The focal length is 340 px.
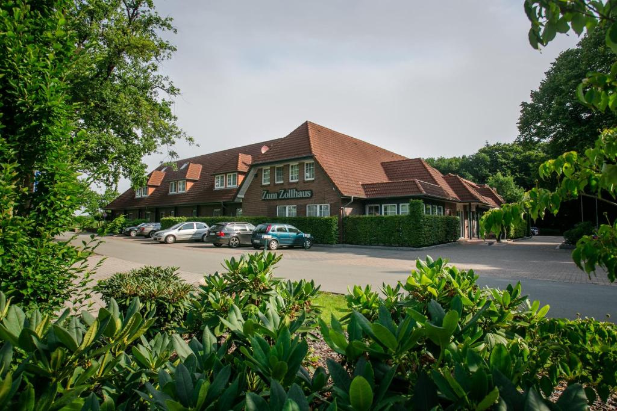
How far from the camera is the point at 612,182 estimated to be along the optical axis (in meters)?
1.87

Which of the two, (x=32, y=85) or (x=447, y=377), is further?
(x=32, y=85)

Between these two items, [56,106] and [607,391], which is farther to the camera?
[56,106]

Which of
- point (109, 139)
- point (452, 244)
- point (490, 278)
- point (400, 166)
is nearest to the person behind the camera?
point (490, 278)

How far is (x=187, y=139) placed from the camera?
21.6 metres

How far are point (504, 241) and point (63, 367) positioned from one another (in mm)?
37018

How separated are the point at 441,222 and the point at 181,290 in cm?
2328

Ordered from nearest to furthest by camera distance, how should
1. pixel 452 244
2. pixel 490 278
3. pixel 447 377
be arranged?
pixel 447 377
pixel 490 278
pixel 452 244

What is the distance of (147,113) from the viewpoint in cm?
1962

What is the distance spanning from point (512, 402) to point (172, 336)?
4.75 ft

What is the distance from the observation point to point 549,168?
9.05 feet

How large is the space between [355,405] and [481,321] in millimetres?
1481

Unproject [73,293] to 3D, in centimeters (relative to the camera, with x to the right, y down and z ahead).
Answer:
(-251, 94, 363)

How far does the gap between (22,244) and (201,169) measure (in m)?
39.7

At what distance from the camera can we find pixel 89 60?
15.1 feet

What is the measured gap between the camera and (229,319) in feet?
6.80

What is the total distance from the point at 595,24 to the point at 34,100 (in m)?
4.28

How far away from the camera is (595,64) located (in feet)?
62.6

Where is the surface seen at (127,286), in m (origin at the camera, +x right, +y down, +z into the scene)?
(-2.36, 1.05, 4.43)

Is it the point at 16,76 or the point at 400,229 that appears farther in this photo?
the point at 400,229

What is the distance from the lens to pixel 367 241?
77.2 feet

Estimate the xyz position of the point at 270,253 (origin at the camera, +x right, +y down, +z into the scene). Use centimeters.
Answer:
(-45, 57, 400)

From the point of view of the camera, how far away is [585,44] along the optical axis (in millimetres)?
20078
